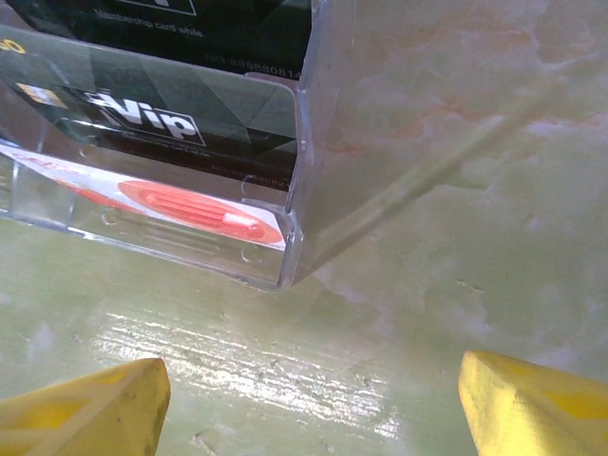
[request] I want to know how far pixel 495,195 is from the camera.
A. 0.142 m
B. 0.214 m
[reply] A.
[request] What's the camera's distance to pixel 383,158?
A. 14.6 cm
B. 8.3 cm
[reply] A.
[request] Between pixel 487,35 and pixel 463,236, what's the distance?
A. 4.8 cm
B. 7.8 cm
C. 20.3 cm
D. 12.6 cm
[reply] B.
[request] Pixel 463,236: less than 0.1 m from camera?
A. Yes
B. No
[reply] B.
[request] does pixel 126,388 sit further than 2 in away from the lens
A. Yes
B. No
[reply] A.
